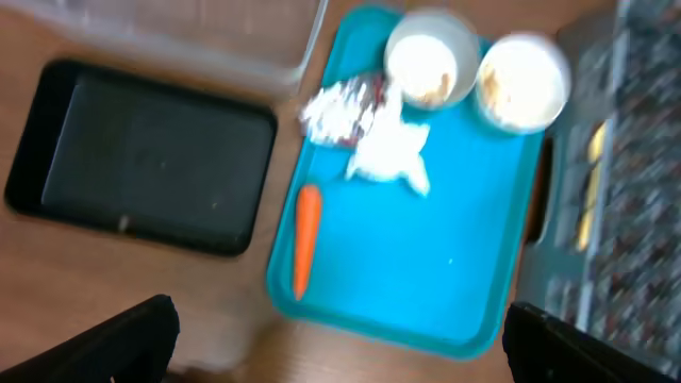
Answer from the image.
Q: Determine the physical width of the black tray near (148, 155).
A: About 18.9 centimetres, judging by the image.
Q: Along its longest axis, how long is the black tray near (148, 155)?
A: I'd guess 27.2 centimetres.
